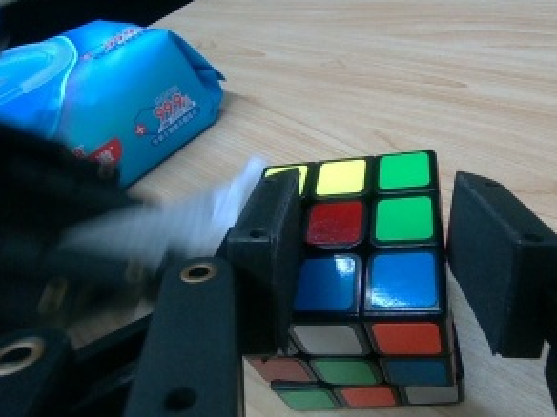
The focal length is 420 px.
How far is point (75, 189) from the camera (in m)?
0.14
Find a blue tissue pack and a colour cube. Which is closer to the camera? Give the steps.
Blue tissue pack: pixel (109, 88), depth ≈ 22.5 cm
Colour cube: pixel (372, 358), depth ≈ 8.9 cm
Compare the depths: 8.9 < 22.5
Closer: colour cube
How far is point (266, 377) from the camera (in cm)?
10.0
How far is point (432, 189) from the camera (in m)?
0.10
